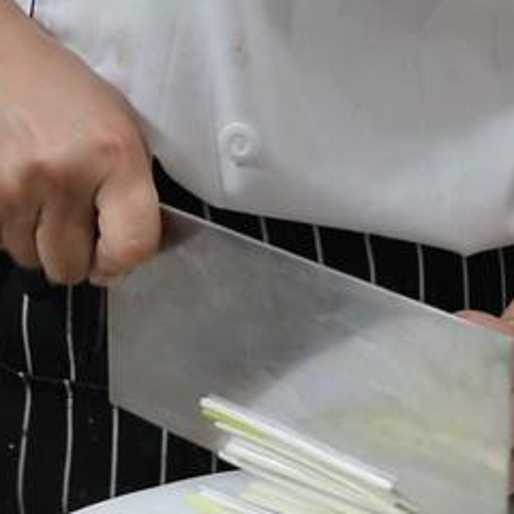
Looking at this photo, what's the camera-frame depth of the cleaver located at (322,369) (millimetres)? Around 1375 millimetres.
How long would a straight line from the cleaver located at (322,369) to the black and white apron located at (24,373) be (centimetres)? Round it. roughly 23 centimetres
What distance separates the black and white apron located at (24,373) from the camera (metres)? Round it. The depth is 1.56 metres.
